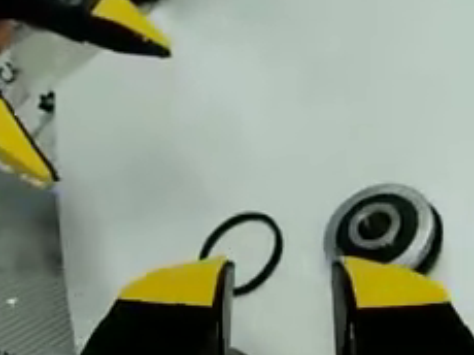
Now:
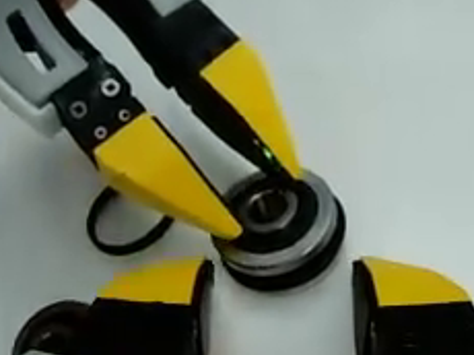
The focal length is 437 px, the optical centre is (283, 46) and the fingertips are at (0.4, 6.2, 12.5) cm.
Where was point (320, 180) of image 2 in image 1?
[420, 191]
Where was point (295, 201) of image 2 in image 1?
[397, 216]
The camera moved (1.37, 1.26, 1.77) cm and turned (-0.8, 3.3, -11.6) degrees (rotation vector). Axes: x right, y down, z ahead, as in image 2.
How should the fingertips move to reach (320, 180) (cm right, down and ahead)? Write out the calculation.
In image 1: (420, 191)
Lens distortion: too large to triangulate
Estimated depth ≈ 13.9 cm
Right of the camera = (x − centre x) × depth ÷ focal length = (320 − 283) × 13.9 ÷ 437 = 1.2 cm
Down from the camera = (y − centre y) × depth ÷ focal length = (180 − 46) × 13.9 ÷ 437 = 4.3 cm
Offset = (right, down, depth) − fingertips = (1.2, 4.3, 13.9) − (0.4, 6.2, 12.5) = (0.8, -1.9, 1.4) cm
Between the fingers? maybe
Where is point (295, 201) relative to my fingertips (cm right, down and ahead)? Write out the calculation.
In image 1: (397, 216)
Lens distortion: too large to triangulate
Estimated depth ≈ 13.2 cm
Right of the camera ≈ 0.4 cm
Down from the camera ≈ 4.9 cm
Offset = (right, down, depth) − fingertips = (0.4, 4.9, 13.2) − (0.4, 6.2, 12.5) = (0.0, -1.3, 0.7) cm
Between the fingers? maybe
